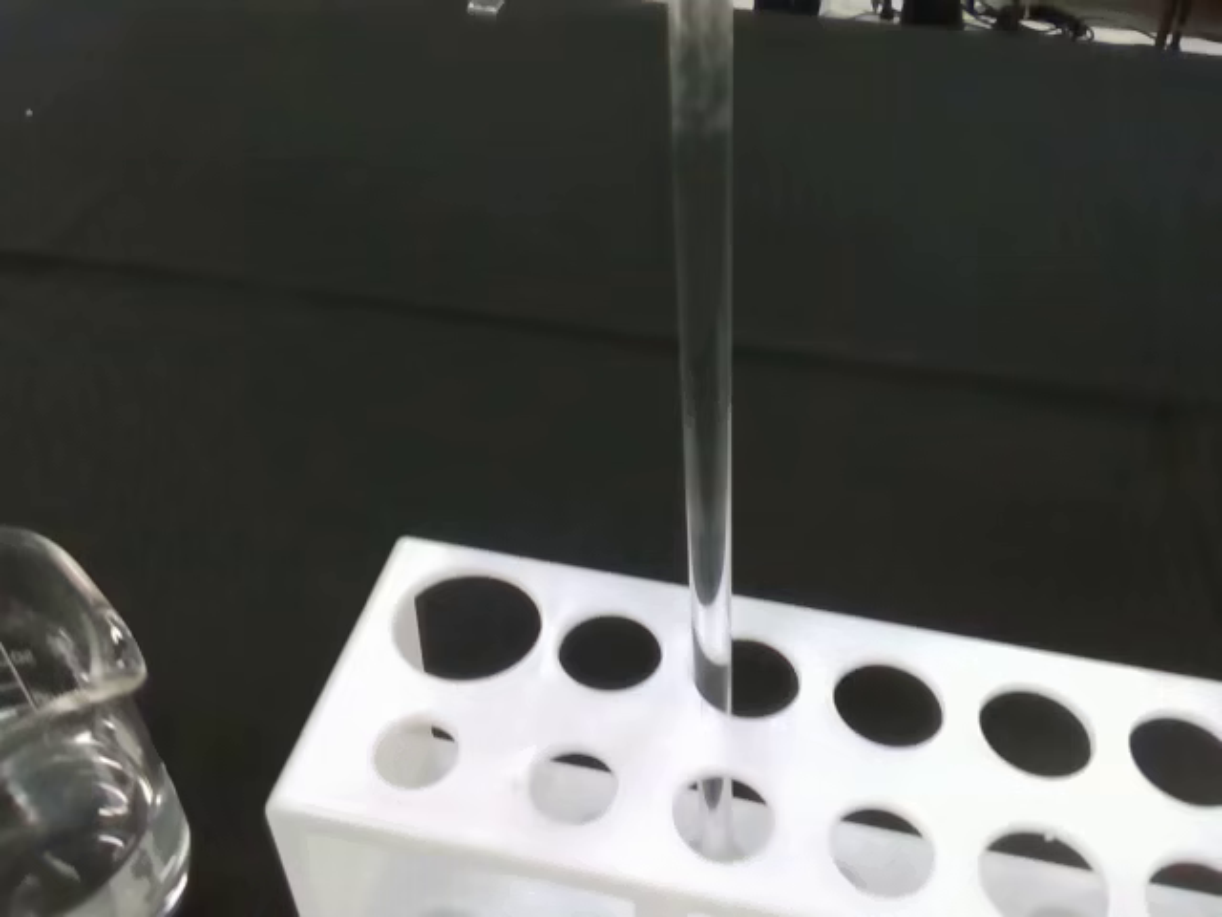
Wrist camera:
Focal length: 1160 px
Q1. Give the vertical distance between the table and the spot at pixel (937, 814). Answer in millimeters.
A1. 88

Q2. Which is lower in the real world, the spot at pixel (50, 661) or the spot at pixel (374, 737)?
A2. spot at pixel (50, 661)

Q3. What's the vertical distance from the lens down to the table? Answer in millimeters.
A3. 281

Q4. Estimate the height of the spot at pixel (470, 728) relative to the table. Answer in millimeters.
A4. 88

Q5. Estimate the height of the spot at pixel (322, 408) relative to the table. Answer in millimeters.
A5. 0

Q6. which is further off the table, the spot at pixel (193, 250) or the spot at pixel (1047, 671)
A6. spot at pixel (1047, 671)

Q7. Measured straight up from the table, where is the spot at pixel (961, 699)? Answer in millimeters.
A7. 87

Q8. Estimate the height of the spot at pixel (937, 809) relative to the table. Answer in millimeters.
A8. 88

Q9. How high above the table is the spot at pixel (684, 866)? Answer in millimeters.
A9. 89

